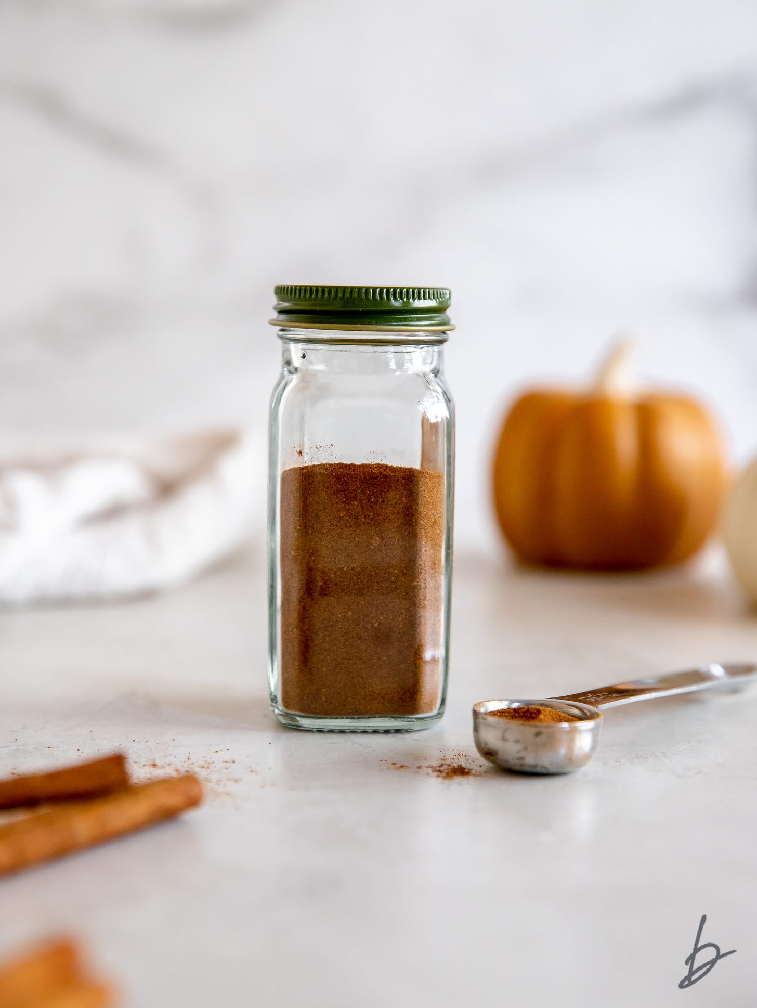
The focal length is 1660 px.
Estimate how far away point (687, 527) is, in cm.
67.7
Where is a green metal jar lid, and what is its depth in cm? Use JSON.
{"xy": [363, 308], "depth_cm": 39.2}
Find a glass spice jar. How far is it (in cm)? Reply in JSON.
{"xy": [359, 508], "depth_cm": 40.7}
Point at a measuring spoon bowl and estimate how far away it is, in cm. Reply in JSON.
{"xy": [536, 737], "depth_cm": 38.2}
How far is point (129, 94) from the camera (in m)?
0.805
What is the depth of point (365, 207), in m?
0.826
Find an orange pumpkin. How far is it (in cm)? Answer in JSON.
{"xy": [607, 476], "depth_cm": 66.0}
